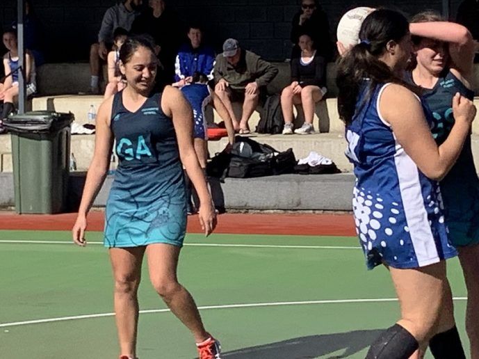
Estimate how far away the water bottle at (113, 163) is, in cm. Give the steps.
Edge pixels: (115, 153), (112, 176)
True size ~ 28.6 cm
Apparent size = sqrt((115 - 112)**2 + (176 - 153)**2) = 23 px
Focal length ~ 1290 px
Depth = focal length * true size / apparent size = 1290 * 28.6 / 23 = 1604.1 cm
